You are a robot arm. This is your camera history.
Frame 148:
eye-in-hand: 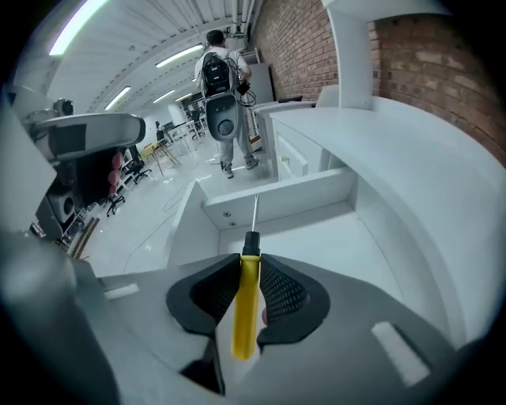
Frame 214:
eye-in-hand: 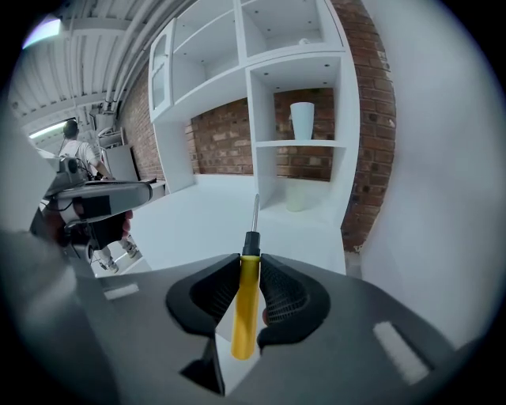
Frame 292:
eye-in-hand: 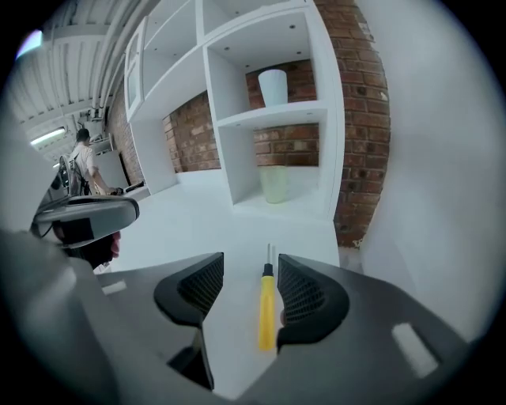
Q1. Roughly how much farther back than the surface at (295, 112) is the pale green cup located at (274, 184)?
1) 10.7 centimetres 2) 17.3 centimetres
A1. 1

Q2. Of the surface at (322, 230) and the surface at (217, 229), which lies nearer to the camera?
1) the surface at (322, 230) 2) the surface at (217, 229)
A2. 1

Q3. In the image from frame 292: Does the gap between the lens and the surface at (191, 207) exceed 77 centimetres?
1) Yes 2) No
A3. 2

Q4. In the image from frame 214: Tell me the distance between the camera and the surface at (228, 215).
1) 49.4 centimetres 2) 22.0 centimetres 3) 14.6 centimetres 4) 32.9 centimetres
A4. 1

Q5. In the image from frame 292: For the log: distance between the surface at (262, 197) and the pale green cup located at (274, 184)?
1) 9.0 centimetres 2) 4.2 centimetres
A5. 1

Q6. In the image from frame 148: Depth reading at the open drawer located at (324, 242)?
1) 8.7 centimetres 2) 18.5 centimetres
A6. 2

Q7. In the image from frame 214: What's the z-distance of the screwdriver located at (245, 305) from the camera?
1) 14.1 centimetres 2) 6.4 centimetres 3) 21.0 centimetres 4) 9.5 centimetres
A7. 4

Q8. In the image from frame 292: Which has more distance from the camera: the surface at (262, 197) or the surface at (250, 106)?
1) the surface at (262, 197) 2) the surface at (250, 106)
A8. 2

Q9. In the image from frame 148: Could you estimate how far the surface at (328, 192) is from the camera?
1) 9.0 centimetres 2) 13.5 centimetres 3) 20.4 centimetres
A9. 3

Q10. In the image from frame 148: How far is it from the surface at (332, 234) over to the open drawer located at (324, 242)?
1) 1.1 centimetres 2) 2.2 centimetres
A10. 2

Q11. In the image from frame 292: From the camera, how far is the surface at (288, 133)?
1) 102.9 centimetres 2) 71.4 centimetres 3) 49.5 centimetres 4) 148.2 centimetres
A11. 3

